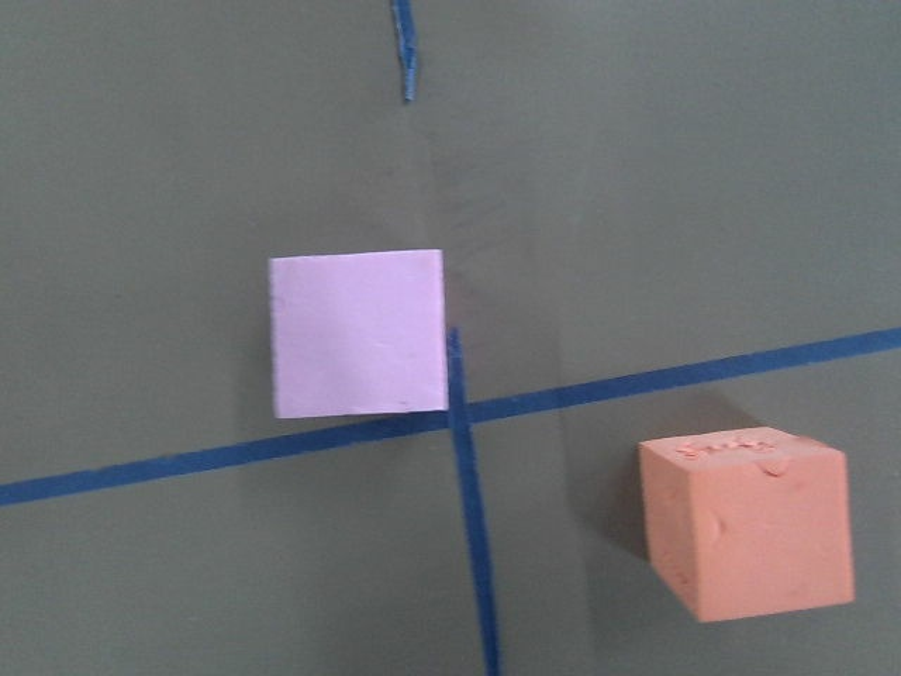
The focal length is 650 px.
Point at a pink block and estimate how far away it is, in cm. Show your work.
Location: (746, 506)
Edges: (648, 533), (848, 512)
Size in pixels = sqrt((848 - 648)**2 + (533 - 512)**2) = 201 px
True size ~ 8.1 cm
Depth = focal length * true size / size in pixels = 650 * 8.1 / 201 = 26.2 cm
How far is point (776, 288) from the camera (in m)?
0.30
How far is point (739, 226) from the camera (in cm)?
30.3
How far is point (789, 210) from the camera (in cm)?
30.4
